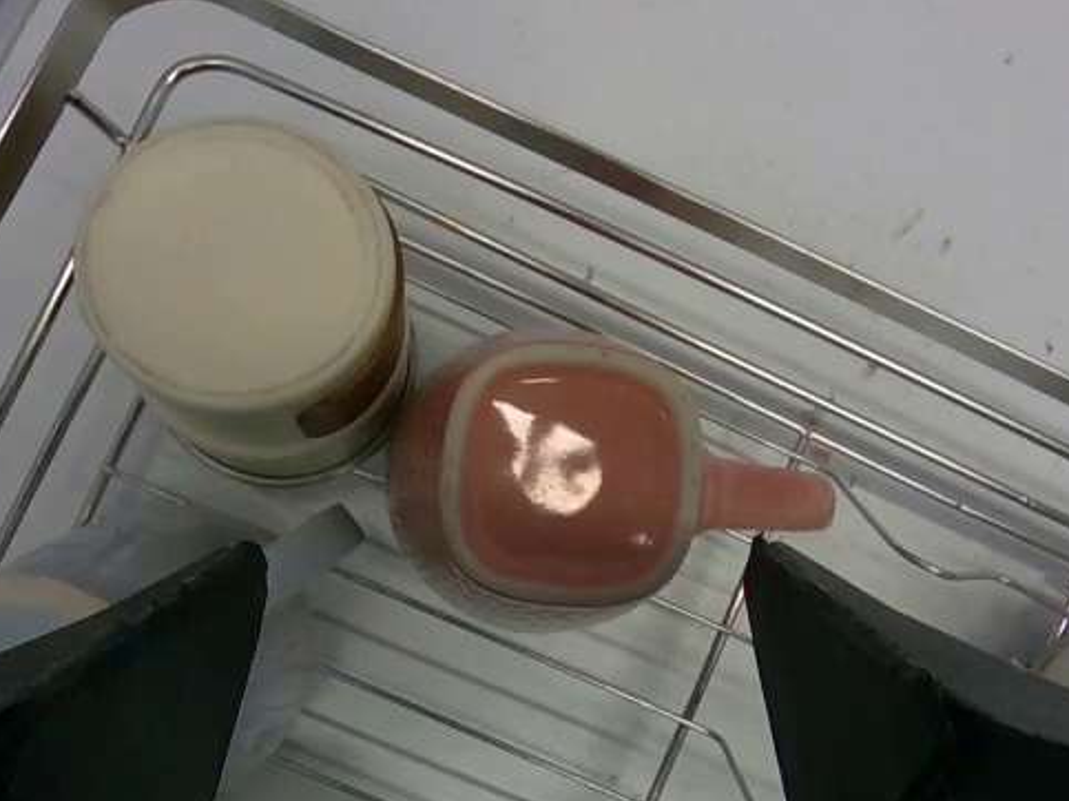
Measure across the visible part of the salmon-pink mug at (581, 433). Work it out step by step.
True size ≈ 5.4 cm
Edge pixels: (539, 332), (649, 593)
Apparent size = √((649 − 539)² + (593 − 332)²) = 283 px
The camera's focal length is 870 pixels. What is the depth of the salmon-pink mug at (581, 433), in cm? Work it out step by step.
Distance = focal length × true size / apparent size = 870 × 5.4 / 283 = 16.6 cm
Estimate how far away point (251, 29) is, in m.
0.289
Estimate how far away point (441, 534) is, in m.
0.164
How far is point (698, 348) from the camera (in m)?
0.301
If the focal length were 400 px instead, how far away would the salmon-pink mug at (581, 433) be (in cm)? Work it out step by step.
Distance = focal length × true size / apparent size = 400 × 5.4 / 283 = 7.6 cm
